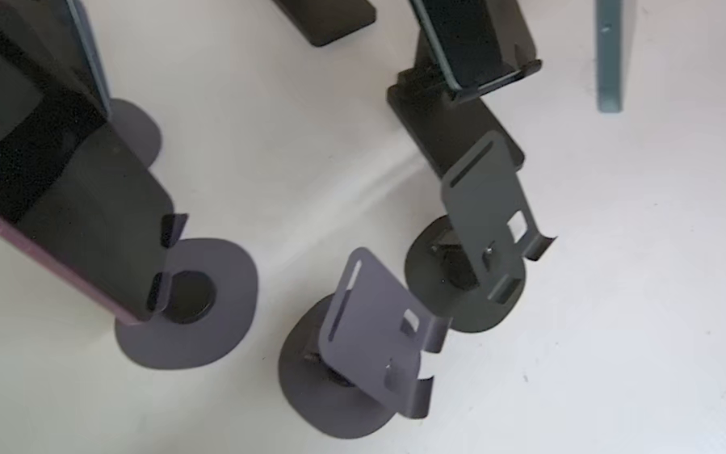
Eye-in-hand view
Of the lilac empty stand at (359, 349) and the spot at (247, 407), the more distant from the viewpoint is the spot at (247, 407).
The distance from the spot at (381, 284) to the lilac empty stand at (359, 349) is 35 millimeters.
Along the viewing axis, the spot at (497, 378) lies beyond the spot at (451, 214) by 52 millimeters.
The estimated distance from the spot at (451, 214) to the spot at (190, 68) is 284 millimeters.
Weighing the spot at (381, 284) against the spot at (408, 128) for camera distance, the nearer is the spot at (381, 284).
